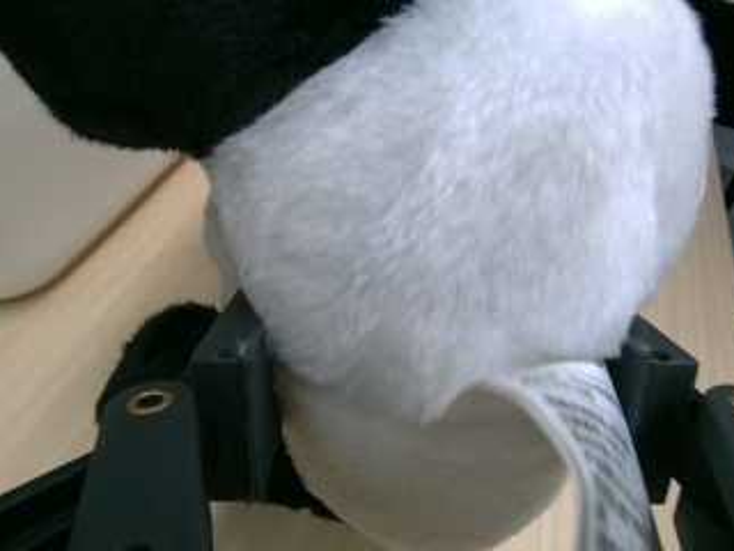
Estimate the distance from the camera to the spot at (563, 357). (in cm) About 6.5 cm.
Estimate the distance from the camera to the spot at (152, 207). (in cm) About 27.8 cm.
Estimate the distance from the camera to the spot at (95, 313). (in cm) About 23.2 cm.
